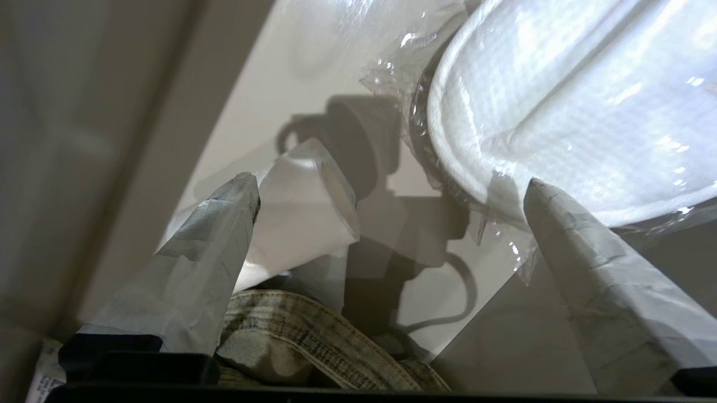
How far from the camera would you say the spot at (395, 130) is?
[a] 0.23 metres
[b] 0.10 metres
a
0.3 metres — is the spot at (606, 151) closer than that to the camera?
[a] Yes
[b] No
a
What's the camera depth reading for the spot at (293, 224)?
[a] 1.76 metres
[b] 0.40 metres
[c] 0.84 metres
[d] 0.19 metres
d
Measured from the camera, is the spot at (527, 263) farther than the spot at (524, 47)?
[a] No
[b] Yes
b
Compute the depth of the spot at (69, 134) in camera coordinates.
[a] 0.41 metres
[b] 0.13 metres
[c] 0.07 metres
[d] 0.23 metres
d
